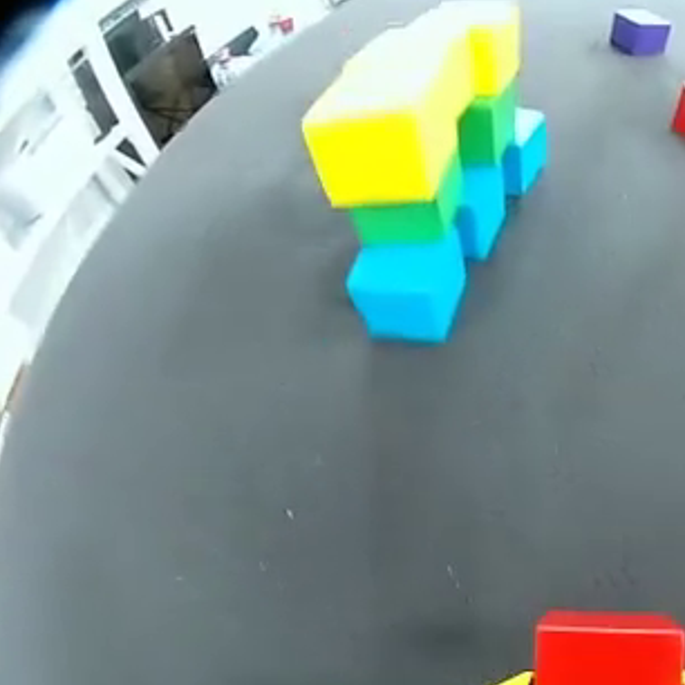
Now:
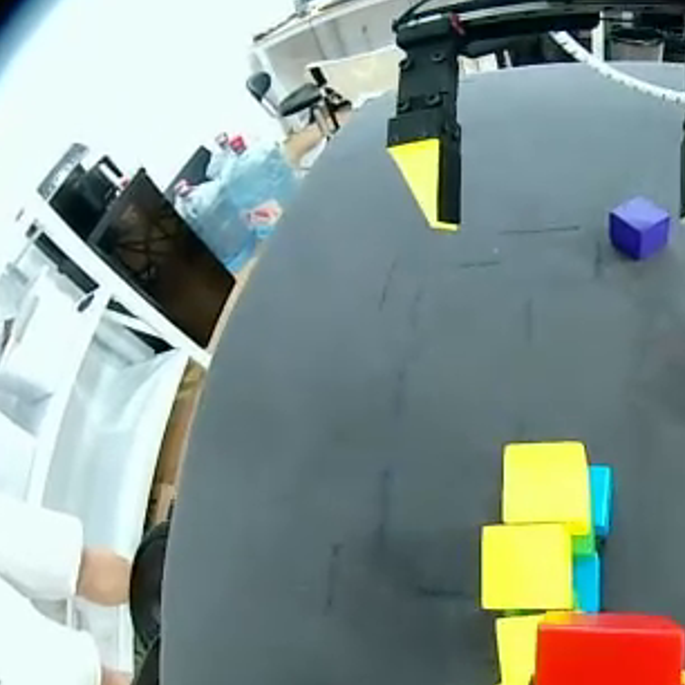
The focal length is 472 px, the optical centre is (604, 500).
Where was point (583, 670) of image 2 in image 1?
moved
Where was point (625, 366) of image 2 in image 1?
[594, 100]
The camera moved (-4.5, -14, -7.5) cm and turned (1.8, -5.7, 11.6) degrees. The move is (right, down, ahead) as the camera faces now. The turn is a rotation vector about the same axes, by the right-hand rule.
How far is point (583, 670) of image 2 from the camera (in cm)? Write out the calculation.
In image 1: it moved, so can't triangulate
Depth: about 9.3 cm
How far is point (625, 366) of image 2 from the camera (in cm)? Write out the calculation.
In image 1: (594, 100)
Lens distortion: too large to triangulate
Depth: about 28.6 cm
